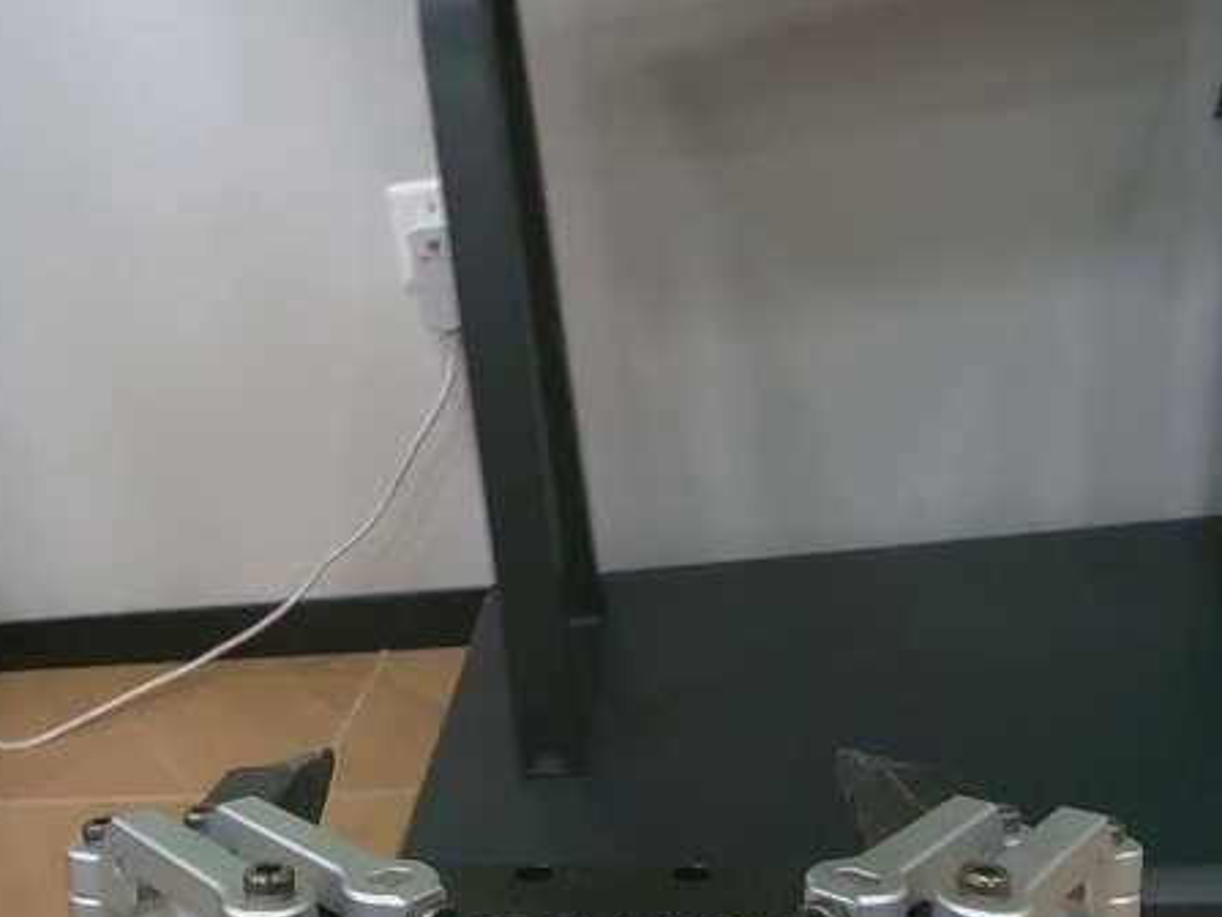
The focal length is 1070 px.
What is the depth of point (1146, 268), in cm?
83.1
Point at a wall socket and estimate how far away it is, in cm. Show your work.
Position in the image: (418, 206)
Edge pixels: (413, 180), (432, 326)
Size in pixels = √((432 − 413)² + (326 − 180)²) = 147 px
True size ≈ 12.1 cm
Depth = focal length × true size / size in pixels = 1070 × 12.1 / 147 = 88.1 cm
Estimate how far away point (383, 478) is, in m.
1.00
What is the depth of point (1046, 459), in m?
0.90
